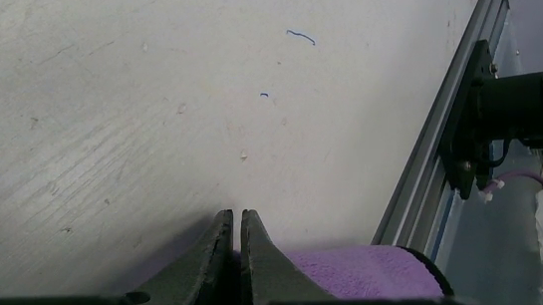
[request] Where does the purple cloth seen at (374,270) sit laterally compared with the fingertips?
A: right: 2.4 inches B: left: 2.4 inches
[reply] A
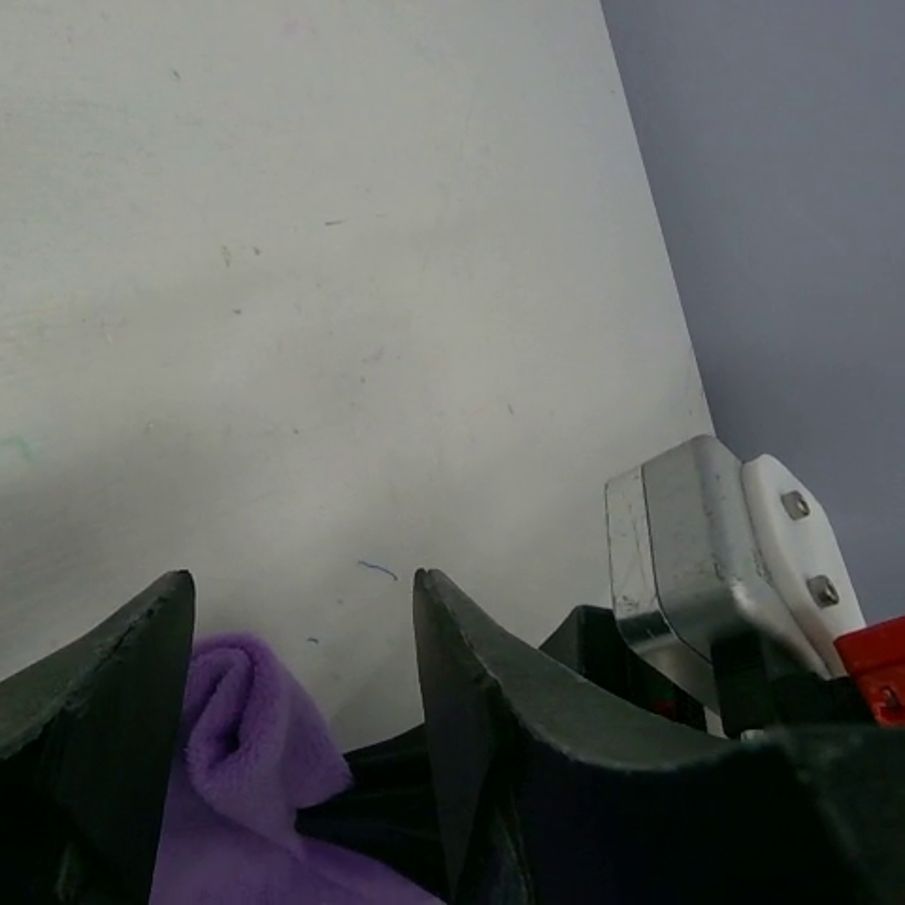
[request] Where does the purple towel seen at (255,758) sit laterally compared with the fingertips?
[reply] Left: 0.6 inches.
